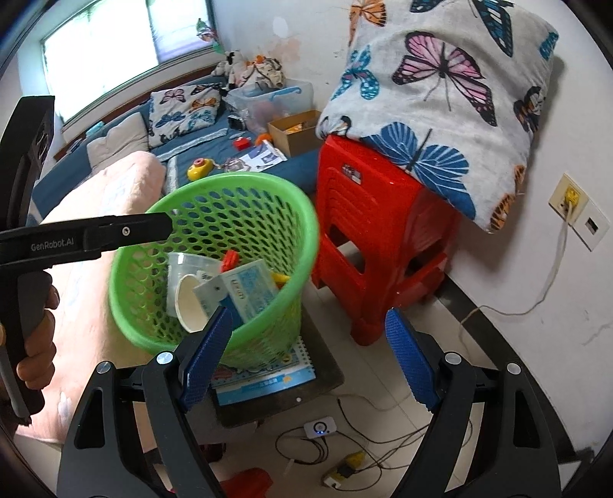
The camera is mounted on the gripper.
1. is the butterfly pillow seen at <452, 95> behind the point at <415, 416> depth-wise
Write 1 for yes and 0 for no.
0
2. which is nearer, the notebook seen at <264, 379> or the point at <267, 97>
the notebook seen at <264, 379>
3. How far apart are the point at <267, 97> and the butterfly pillow seen at <452, 95> in real space, point to point?
32.5 inches
4. I'm trying to figure out how much farther back the point at <326, 233> is than the point at <466, 80>. Any idea?
15.1 inches
5. What is the distance between the camera and the point at <173, 137>?
55.0 inches
6. In this picture, how far from the camera is the point at <299, 208>?
10.7 inches
7. Estimate the distance from the camera to the point at <267, 357>.
12.8 inches
8. how far apart the point at <415, 416> and the notebook seen at <264, 379>
23.0 inches
